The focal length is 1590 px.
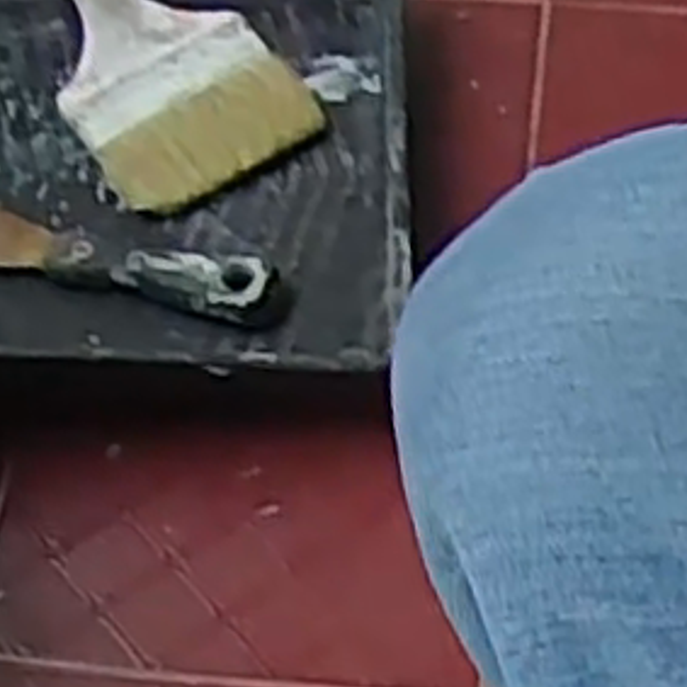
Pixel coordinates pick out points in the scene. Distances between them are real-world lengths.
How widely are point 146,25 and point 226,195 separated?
9.0 centimetres

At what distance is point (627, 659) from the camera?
248 mm

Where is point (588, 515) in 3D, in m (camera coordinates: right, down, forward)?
(0.038, 0.026, 0.241)

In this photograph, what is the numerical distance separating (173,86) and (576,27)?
0.215m

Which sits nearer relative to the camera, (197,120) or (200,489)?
(200,489)

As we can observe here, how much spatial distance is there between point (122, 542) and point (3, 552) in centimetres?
4.6

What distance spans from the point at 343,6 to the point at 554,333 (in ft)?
1.870

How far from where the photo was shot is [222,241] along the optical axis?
2.293 feet

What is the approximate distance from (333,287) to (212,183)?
77mm

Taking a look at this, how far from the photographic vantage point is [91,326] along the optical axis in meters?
0.672

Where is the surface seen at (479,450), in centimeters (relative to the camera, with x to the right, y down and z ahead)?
(2.1, 1.7, 24.9)

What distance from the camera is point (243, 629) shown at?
1.987 ft

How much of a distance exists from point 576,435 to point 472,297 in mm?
32

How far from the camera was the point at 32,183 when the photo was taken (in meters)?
0.726

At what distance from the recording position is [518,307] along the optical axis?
249 millimetres

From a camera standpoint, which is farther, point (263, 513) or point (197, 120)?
point (197, 120)

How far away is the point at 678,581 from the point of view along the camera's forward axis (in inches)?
9.37

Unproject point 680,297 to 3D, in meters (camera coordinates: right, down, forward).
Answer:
(0.051, -0.007, 0.240)

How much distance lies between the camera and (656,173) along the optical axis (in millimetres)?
255

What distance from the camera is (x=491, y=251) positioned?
0.269m
